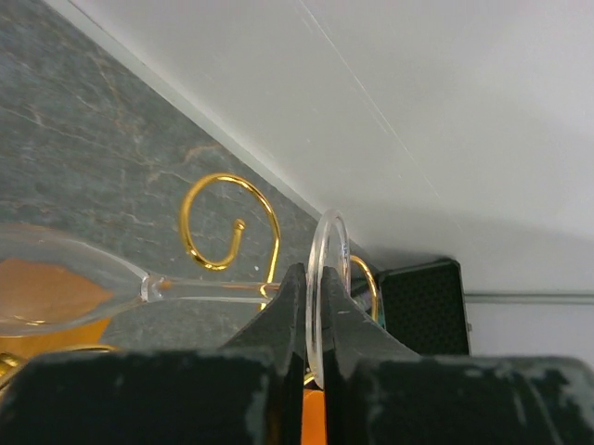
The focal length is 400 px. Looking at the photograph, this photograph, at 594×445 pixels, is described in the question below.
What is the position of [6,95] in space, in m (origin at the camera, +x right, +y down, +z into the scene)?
(-0.286, -0.125, 0.412)

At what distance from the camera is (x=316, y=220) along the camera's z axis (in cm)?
80.7

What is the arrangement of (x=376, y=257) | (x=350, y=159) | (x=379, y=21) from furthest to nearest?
(x=376, y=257) → (x=350, y=159) → (x=379, y=21)

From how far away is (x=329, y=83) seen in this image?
0.515 meters

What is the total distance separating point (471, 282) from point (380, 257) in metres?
0.258

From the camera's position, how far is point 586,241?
72.3 cm

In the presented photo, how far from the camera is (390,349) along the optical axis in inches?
2.95

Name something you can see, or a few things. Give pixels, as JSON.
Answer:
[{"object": "gold scroll", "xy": [275, 229]}, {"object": "stem", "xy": [202, 287]}, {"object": "foot disc", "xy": [315, 306]}, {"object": "bowl", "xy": [17, 292]}]

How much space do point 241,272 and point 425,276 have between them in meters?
0.462

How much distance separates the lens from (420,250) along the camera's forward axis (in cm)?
91.1

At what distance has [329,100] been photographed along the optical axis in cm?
54.3

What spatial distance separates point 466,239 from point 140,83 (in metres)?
0.665

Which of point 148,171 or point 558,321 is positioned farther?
point 558,321

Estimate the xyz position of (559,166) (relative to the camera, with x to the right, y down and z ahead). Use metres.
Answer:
(0.384, -0.082, 0.558)

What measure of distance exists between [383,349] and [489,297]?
1110 millimetres

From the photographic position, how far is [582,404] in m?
0.029

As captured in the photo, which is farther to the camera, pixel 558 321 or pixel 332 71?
pixel 558 321

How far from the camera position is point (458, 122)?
0.527 meters
